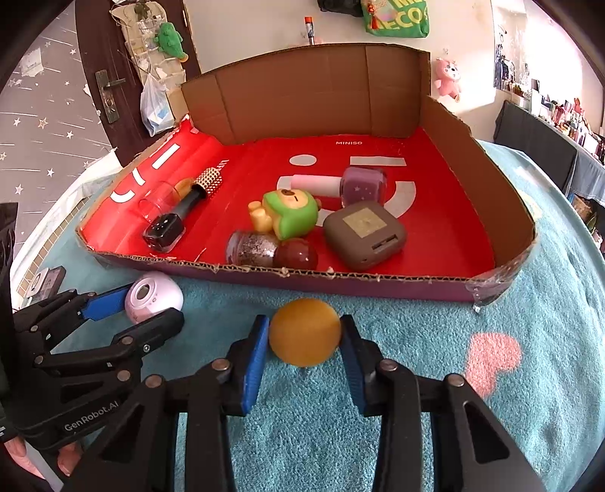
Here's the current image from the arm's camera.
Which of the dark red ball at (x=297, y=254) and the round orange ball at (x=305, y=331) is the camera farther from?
The dark red ball.
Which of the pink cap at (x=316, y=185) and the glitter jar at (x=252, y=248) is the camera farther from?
The pink cap.
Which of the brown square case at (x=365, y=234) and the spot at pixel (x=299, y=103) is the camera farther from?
The spot at pixel (x=299, y=103).
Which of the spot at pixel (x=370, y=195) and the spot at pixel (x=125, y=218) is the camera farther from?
The spot at pixel (x=125, y=218).
